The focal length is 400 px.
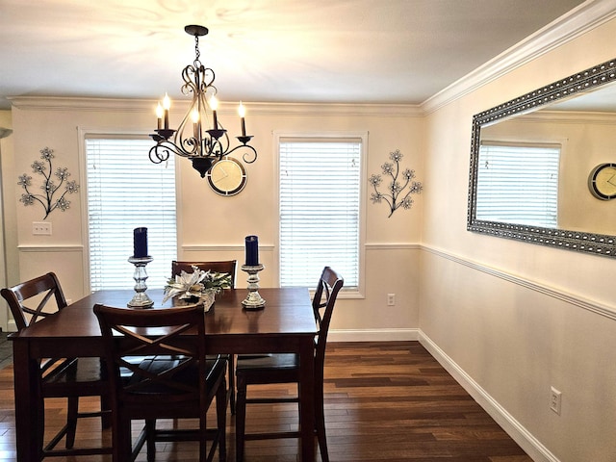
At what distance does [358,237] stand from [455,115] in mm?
1425

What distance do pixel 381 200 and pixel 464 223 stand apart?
1.03 m

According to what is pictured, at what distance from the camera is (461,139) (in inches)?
124

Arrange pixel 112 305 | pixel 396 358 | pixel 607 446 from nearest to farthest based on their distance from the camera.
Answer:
pixel 607 446, pixel 112 305, pixel 396 358

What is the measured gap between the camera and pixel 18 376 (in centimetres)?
185

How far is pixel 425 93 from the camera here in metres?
3.47

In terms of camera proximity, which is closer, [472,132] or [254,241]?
[254,241]

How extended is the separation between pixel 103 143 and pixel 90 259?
1098mm

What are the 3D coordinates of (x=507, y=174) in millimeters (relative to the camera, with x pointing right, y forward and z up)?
(1236, 2500, 348)

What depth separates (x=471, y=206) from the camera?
2.95 meters

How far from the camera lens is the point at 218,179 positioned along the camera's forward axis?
3.82 meters

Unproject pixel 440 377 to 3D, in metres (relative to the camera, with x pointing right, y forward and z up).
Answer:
(1.07, 3.27, -1.19)

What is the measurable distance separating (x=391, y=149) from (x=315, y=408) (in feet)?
8.44

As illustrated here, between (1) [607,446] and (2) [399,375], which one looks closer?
(1) [607,446]

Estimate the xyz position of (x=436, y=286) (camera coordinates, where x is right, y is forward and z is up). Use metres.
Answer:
(1.17, 3.67, -0.50)

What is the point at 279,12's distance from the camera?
1.95 meters

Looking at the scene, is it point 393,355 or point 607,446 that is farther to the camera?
point 393,355

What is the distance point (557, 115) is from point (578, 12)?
47 centimetres

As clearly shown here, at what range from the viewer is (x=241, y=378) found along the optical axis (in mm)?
2111

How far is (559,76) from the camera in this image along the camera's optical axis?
2076mm

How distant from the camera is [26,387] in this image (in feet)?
6.13

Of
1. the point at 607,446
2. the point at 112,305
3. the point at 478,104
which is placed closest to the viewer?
the point at 607,446

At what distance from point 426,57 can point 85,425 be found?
3195 mm
